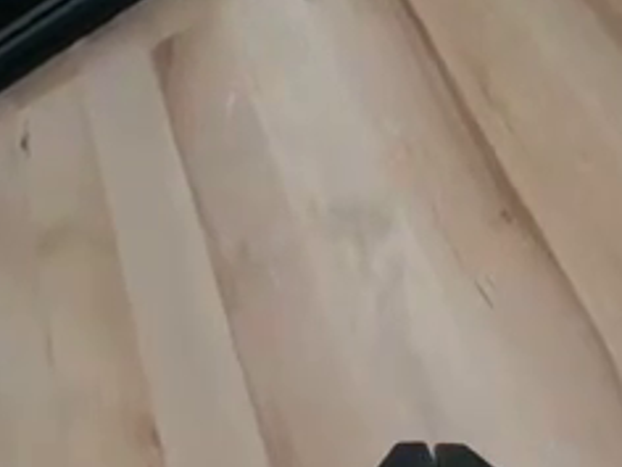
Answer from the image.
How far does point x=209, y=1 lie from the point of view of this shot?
0.504 m
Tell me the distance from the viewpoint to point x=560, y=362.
0.309 m
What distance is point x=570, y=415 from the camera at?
0.297 m
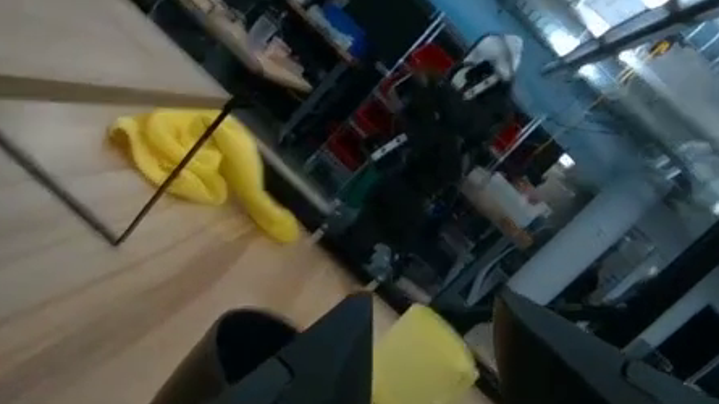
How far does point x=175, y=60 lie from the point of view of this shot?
0.351 m
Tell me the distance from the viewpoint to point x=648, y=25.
3.247 m
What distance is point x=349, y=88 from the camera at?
4.643 m
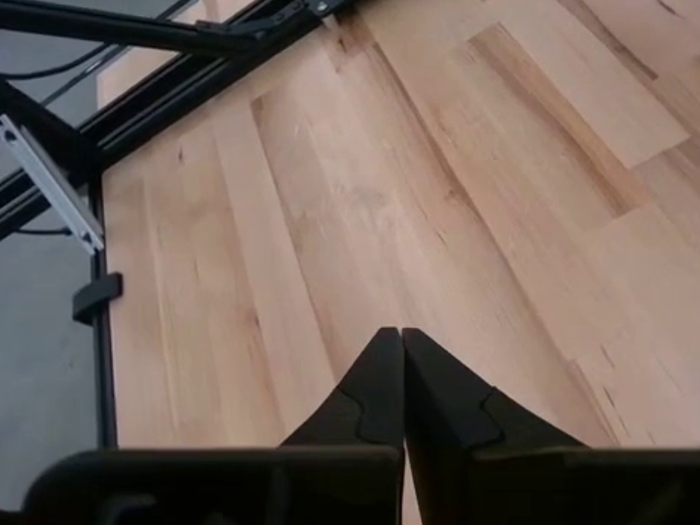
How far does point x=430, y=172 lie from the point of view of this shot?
0.364 m
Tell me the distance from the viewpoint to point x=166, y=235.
0.463 m
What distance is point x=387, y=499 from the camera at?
0.036 m
